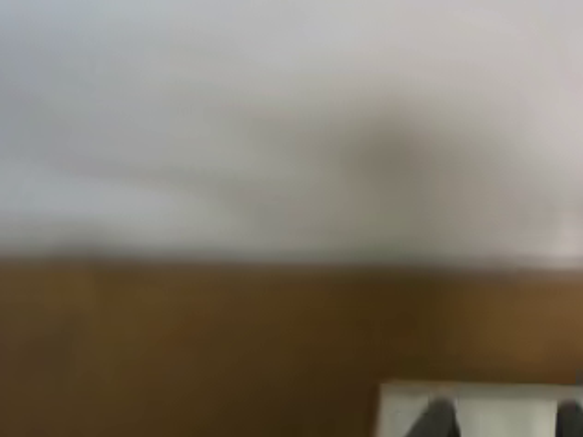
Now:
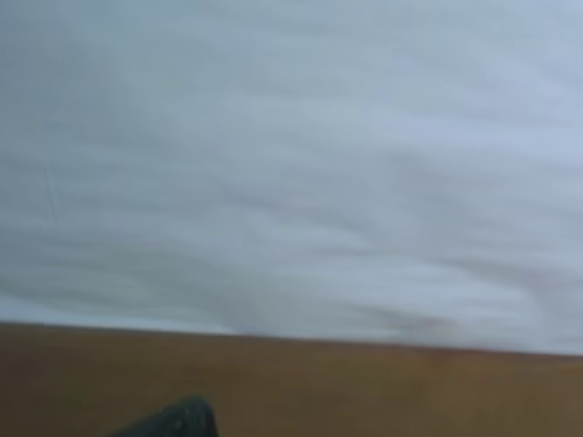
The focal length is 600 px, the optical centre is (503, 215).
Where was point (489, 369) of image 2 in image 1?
[186, 286]
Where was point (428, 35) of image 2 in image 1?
out of view
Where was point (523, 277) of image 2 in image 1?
[192, 178]
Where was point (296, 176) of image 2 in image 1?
out of view
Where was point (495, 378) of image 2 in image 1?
[190, 301]
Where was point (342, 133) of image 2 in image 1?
out of view
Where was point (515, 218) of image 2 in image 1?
[136, 105]
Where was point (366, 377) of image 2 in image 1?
[11, 306]
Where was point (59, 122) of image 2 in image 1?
out of view
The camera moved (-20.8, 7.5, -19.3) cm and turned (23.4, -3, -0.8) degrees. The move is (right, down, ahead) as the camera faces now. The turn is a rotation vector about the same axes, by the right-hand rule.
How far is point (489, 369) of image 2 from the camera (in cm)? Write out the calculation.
In image 1: (186, 286)
Lens distortion: small
Without the rotation = (186, 286) rotated by (-23.4, 3, 0.8) degrees = (181, 552)
Disparity in x = 181 - 489 = -308 px
Pixels from centre = 181 - 503 = -322 px
Depth = (focal length * move right - pixels from centre * move ahead) / disparity = (600 * (-20.8) - (-322) * (-19.3)) / (-308) = (-12480 - 6214.6) / (-308) = -18694.6 / (-308) = 60.7 cm
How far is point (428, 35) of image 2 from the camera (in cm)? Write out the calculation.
In image 1: out of view, so can't triangulate
Depth ~ 47.1 cm
